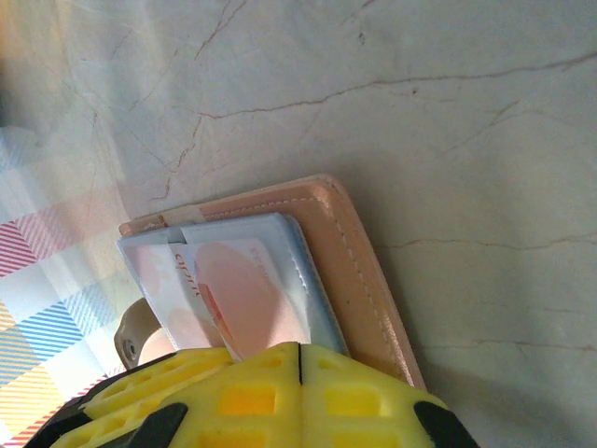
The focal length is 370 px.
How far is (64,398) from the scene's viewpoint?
27.38 inches

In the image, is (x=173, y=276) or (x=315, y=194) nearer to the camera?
(x=315, y=194)

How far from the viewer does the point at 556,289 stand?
5.8 cm

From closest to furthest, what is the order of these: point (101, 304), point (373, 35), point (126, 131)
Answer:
point (373, 35) < point (126, 131) < point (101, 304)

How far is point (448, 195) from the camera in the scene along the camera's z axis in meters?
0.063

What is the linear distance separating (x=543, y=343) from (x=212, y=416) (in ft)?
0.191

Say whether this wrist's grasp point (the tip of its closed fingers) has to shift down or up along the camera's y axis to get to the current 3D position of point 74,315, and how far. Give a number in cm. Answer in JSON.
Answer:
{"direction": "down", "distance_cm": 12.0}

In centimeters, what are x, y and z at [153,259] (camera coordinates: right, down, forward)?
(-6.1, 1.5, 15.8)

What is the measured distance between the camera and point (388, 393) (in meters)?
0.067

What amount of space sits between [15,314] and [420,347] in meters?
0.804

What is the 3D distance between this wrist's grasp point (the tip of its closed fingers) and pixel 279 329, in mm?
13

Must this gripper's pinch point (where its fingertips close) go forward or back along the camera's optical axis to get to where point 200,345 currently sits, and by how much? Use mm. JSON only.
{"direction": "forward", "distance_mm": 71}

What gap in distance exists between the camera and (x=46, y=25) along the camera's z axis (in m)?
0.154

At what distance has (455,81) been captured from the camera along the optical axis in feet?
0.179

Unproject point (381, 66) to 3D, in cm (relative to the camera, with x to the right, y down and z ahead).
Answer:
(1.5, -2.7, 6.2)

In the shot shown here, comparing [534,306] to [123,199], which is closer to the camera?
[534,306]

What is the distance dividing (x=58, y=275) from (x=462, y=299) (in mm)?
597

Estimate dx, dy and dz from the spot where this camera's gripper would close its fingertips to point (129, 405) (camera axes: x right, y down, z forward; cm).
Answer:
(-5.9, 2.8, 3.4)

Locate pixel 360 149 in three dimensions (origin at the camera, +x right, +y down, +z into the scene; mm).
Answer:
(13, -15, 72)

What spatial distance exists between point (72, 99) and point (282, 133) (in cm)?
13.9

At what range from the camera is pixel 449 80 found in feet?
0.181

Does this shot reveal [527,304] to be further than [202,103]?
No

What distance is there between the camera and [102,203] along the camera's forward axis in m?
0.210

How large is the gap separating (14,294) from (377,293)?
0.804 m

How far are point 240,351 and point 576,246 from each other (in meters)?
0.107

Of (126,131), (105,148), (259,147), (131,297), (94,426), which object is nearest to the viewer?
(259,147)

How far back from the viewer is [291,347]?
0.086 metres
